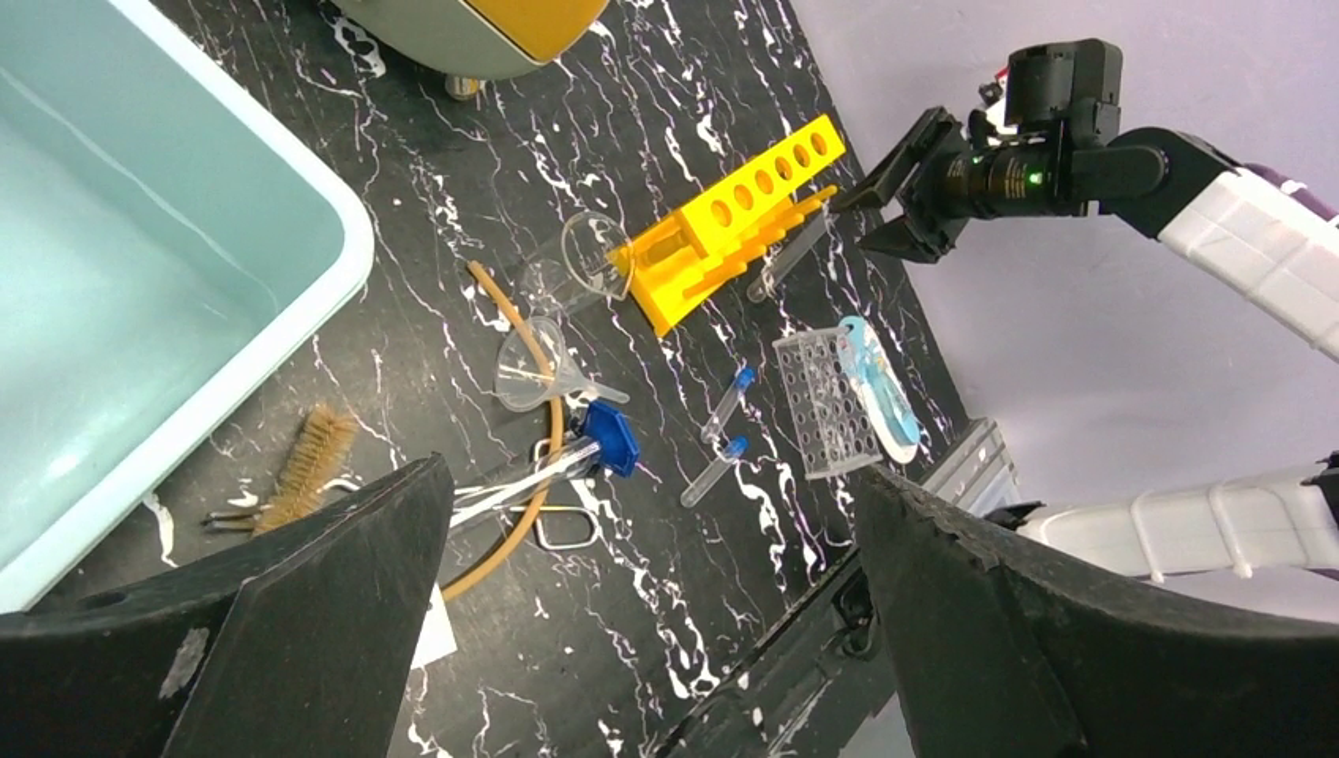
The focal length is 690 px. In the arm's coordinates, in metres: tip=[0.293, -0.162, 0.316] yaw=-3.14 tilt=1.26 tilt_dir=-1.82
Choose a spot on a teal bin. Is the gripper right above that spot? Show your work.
Teal bin: pixel (188, 229)
Going straight down, the gripper lands at: (319, 541)
Error right in the image ≈ -0.090 m
Error up in the image ≈ 0.142 m
Image right, in the arm's axes = (cos(yaw), sin(yaw)) = (cos(-3.14), sin(-3.14)) = (-1.000, -0.002)
Image up, in the arm's axes = (-sin(yaw), cos(yaw)) = (0.002, -1.000)
Move = error right × image right + error up × image up = -0.090 × (-1.000, -0.002) + 0.142 × (0.002, -1.000) = (0.090, -0.142) m
New position = tip + move = (0.293, -0.162) + (0.090, -0.142) = (0.383, -0.304) m
Distance to move = √(0.090² + (-0.142)²) = 0.168 m
Lined up (within 0.02 m)? 0.168 ≥ 0.02, so no
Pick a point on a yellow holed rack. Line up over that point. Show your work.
Yellow holed rack: pixel (736, 221)
Going straight down, the gripper lands at: (319, 541)
Error right in the image ≈ 0.234 m
Error up in the image ≈ 0.238 m
Image right, in the arm's axes = (cos(yaw), sin(yaw)) = (cos(-3.14), sin(-3.14)) = (-1.000, -0.002)
Image up, in the arm's axes = (-sin(yaw), cos(yaw)) = (0.002, -1.000)
Move = error right × image right + error up × image up = 0.234 × (-1.000, -0.002) + 0.238 × (0.002, -1.000) = (-0.234, -0.238) m
New position = tip + move = (0.293, -0.162) + (-0.234, -0.238) = (0.059, -0.400) m
Distance to move = √((-0.234)² + (-0.238)²) = 0.334 m
Lined up to begin with (within 0.02 m)? 0.334 ≥ 0.02, so no
